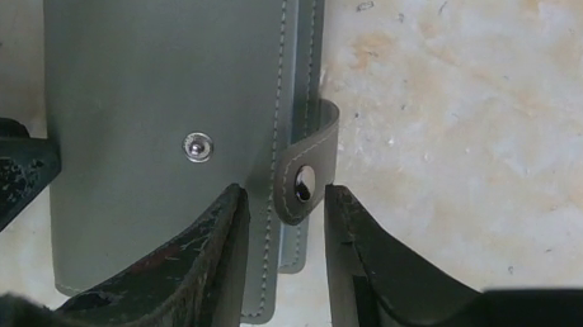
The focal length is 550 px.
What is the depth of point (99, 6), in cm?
14.8
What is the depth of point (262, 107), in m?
0.15
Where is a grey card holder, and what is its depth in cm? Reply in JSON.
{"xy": [188, 110], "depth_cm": 15.2}
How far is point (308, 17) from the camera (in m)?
0.15
